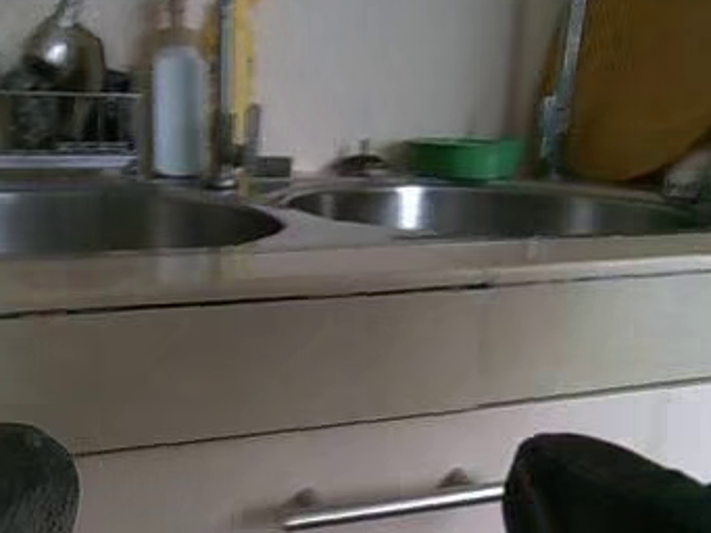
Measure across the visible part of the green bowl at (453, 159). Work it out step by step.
True span ≈ 12.2 cm
Endpoints: (411, 159), (520, 159)
Span in the image = 520 - 411 = 109 px
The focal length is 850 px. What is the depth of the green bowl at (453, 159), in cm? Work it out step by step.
Depth = focal length * true span / span in the image = 850 * 12.2 / 109 = 95.1 cm
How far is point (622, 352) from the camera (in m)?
0.504
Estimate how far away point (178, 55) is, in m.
0.865
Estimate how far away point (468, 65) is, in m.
1.036
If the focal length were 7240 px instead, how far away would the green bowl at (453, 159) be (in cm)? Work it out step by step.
Depth = focal length * true span / span in the image = 7240 * 12.2 / 109 = 810.3 cm
